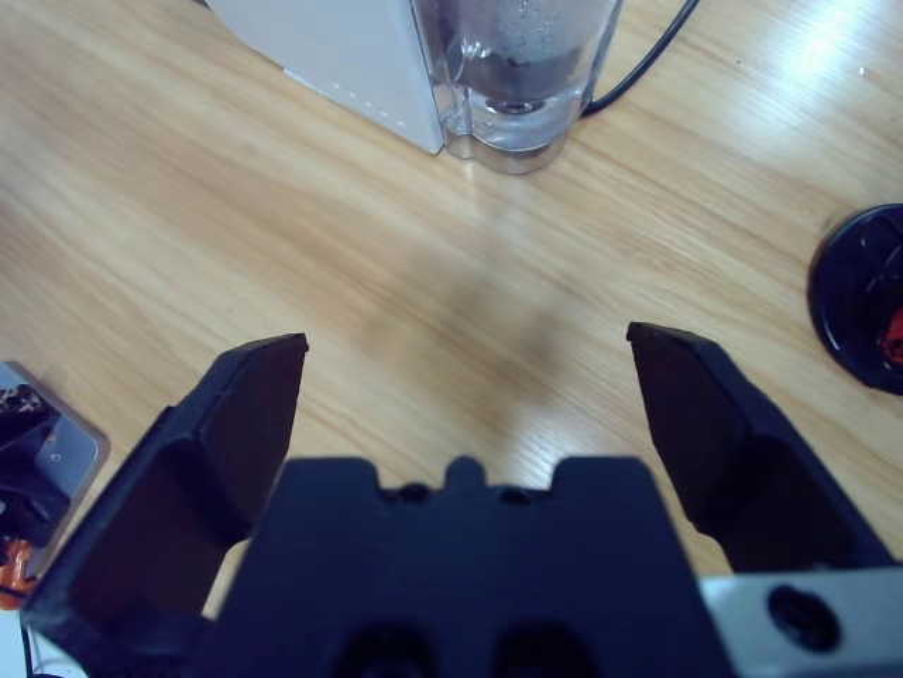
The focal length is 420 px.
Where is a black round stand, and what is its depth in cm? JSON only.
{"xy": [864, 297], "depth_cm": 22.9}
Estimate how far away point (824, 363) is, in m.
0.24
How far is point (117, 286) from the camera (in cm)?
28.2
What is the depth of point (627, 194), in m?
0.26
